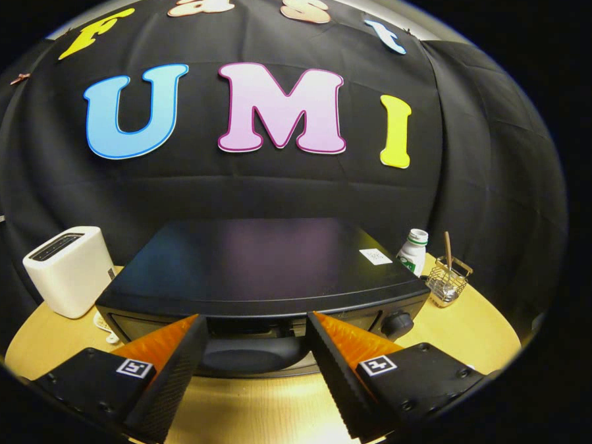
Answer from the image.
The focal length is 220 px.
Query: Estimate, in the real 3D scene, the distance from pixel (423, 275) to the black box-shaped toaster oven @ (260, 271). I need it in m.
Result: 0.547 m
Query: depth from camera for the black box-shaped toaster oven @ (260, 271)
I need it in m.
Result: 0.200 m
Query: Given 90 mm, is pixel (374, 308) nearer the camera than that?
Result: no
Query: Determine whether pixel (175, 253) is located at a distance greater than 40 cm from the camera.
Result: no
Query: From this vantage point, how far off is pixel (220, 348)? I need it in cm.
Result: 11.6 cm
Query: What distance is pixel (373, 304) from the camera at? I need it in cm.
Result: 16.5 cm
